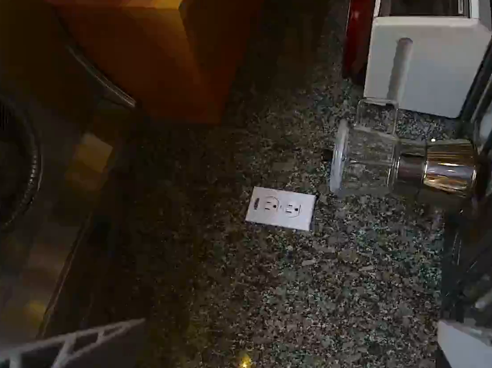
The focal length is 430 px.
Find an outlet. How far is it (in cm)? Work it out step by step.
Pixel: (269, 207)
Opposite edges: (249, 203), (312, 213)
Apparent span = √((312 − 249)² + (213 − 203)²) = 64 px
True span ≈ 11.2 cm
Depth = focal length × true span / apparent span = 430 × 11.2 / 64 = 75.2 cm
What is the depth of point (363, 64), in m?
0.76
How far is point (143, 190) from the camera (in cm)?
78.8
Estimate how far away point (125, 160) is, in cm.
79.8
